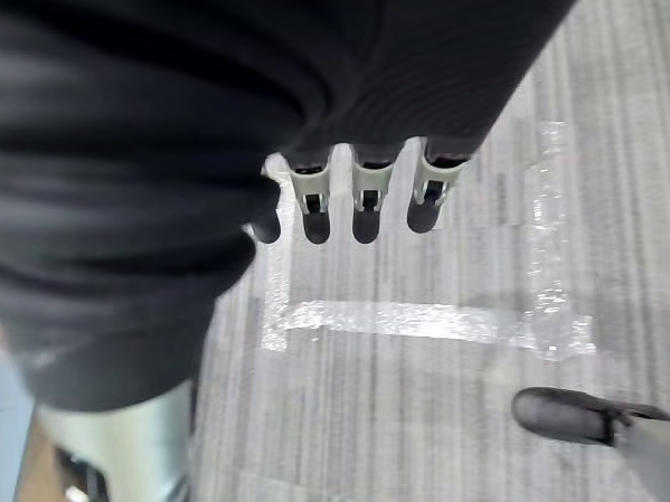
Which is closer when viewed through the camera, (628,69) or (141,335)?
(141,335)

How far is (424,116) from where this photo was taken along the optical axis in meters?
0.096

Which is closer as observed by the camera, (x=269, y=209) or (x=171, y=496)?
(x=269, y=209)

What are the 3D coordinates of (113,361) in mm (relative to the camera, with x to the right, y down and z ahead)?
(-73, 36, 110)

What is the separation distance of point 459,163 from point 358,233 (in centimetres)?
8.4

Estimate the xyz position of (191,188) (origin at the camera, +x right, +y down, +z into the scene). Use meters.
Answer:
(-0.032, -0.014, 0.077)

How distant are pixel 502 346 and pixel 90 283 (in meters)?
0.586

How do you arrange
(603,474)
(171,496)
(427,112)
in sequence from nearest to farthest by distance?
(427,112)
(171,496)
(603,474)

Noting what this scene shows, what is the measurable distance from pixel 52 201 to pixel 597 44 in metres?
0.779

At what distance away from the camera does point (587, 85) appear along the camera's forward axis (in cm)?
59.4

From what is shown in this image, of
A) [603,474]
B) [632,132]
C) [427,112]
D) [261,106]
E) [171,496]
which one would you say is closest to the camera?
[261,106]

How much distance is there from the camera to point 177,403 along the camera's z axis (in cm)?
13.7

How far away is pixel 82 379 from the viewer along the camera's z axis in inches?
4.30

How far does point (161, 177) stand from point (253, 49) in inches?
1.27

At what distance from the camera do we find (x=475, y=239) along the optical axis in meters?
0.599

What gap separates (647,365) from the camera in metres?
0.495

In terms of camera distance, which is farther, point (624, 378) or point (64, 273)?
point (624, 378)

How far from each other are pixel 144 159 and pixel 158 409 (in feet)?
0.352

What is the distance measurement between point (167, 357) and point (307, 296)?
0.563 m

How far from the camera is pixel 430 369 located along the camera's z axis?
58.1 cm

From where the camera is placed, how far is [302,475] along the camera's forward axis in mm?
618

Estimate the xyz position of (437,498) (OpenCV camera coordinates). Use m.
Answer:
(0.159, 0.383, 0.541)

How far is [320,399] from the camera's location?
24.94 inches
